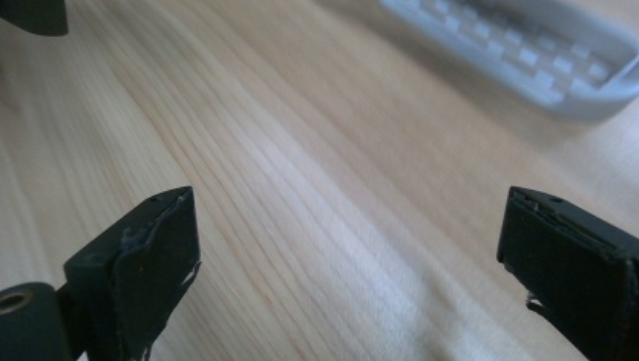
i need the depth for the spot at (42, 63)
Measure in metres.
Estimated at 0.21 metres.
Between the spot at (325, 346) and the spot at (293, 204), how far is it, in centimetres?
That's roughly 6 centimetres.
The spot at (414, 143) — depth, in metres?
About 0.17 metres from the camera.
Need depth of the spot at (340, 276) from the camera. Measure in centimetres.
Roughly 14 centimetres.
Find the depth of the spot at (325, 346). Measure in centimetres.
Its depth is about 12 centimetres.
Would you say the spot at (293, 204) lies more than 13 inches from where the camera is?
no
